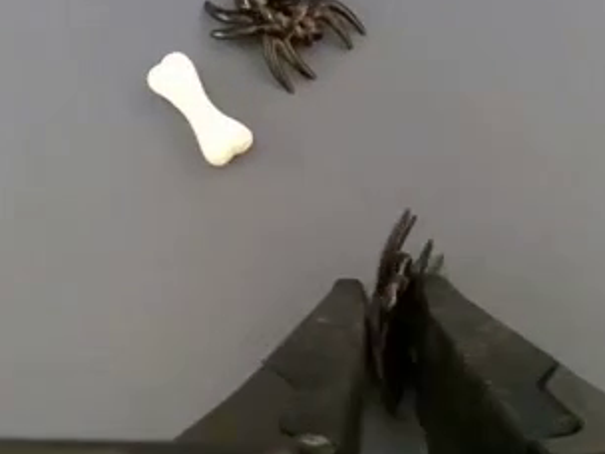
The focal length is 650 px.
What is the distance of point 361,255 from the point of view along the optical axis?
0.113 m

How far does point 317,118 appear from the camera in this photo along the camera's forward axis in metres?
0.122

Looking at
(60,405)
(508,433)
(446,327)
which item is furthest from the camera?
(60,405)

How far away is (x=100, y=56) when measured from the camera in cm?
12.8

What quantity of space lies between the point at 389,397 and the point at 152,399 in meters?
0.038

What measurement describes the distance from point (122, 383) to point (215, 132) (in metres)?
0.047

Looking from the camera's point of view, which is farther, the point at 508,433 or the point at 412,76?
the point at 412,76

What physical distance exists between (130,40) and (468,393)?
9.6 cm

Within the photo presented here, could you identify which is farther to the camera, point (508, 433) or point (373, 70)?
point (373, 70)

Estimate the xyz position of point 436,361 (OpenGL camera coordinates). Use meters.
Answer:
(0.017, -0.017, -0.084)

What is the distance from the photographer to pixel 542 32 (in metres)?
0.126

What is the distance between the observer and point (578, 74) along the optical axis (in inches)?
4.85

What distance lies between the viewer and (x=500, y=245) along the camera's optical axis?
0.370 feet

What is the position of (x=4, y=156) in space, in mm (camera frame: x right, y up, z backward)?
(-56, 13, -122)

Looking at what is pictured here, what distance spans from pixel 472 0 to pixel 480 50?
0.039 feet

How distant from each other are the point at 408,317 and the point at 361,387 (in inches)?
0.87

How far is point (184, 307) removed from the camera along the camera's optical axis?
0.365 ft

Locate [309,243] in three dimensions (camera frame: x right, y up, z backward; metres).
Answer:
(0.001, -0.003, -0.114)

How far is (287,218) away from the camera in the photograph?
116 mm

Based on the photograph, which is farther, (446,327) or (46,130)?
(46,130)

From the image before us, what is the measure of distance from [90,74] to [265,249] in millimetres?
51

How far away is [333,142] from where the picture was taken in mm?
120

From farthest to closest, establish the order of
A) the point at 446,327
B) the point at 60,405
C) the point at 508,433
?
the point at 60,405, the point at 446,327, the point at 508,433
